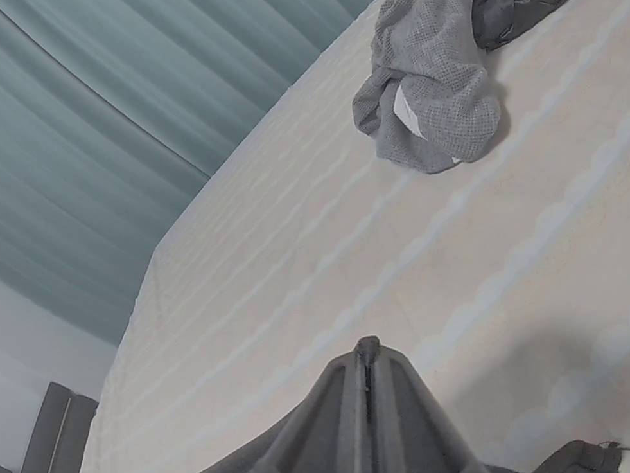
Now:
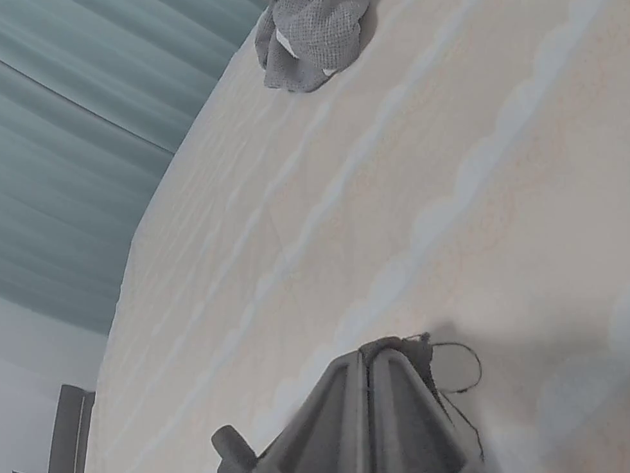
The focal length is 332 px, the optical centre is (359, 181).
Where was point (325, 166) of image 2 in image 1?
[471, 264]
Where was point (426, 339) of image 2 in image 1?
[609, 441]
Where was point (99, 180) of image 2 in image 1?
[127, 189]
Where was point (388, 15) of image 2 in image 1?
[525, 117]
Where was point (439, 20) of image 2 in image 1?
[592, 145]
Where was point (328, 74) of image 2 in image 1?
[455, 162]
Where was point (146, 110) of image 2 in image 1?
[187, 128]
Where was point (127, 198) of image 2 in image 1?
[152, 211]
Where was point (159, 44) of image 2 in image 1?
[211, 65]
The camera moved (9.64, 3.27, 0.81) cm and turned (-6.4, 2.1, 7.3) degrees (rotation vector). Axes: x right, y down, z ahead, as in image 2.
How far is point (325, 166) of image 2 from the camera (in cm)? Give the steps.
In image 1: (471, 264)
Lens distortion: small
With the camera's turn undone = (471, 264) rotated by (6.4, -2.1, -7.3) degrees = (463, 211)
Shift in x = 463 - 325 = 138 px
Pixels from centre = 463 - 359 = 104 px
Depth = (focal length * move right - pixels from centre * move ahead) / shift = (332 * 9.64 - 104 * 0.81) / 138 = (3200.48 - 84.24) / 138 = 3116.24 / 138 = 22.6 cm
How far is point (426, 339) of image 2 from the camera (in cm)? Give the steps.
In image 1: (609, 441)
Lens distortion: too large to triangulate
Depth by eye: about 11.0 cm
